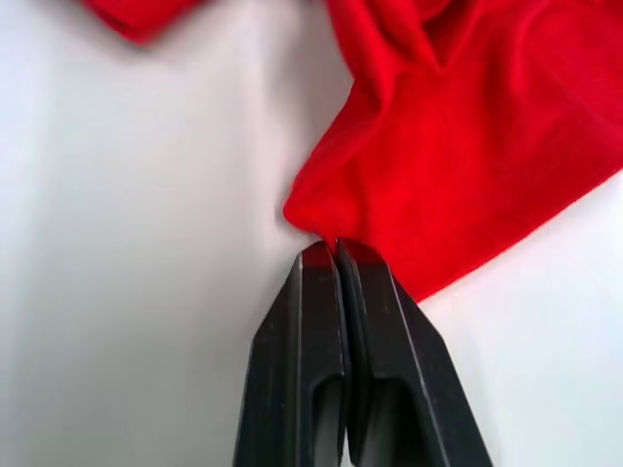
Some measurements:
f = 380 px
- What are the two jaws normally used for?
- Grasping
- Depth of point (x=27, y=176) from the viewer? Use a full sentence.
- Relative to the camera, point (x=27, y=176) sits at a depth of 3.7 inches.
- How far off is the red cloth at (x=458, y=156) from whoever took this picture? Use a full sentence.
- In this image, the depth of the red cloth at (x=458, y=156) is roughly 4.3 inches.
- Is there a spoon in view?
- No, there is no spoon in view.
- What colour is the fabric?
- Red
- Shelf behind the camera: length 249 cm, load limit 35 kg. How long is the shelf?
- The shelf is 249 cm long.
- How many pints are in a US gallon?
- There are 8 US pints in a US gallon.
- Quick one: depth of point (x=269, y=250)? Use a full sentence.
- The camera's distance to point (x=269, y=250) comes out to 3.9 inches.
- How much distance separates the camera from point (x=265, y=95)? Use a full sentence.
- From the viewpoint of this photo, point (x=265, y=95) is 4.5 inches away.
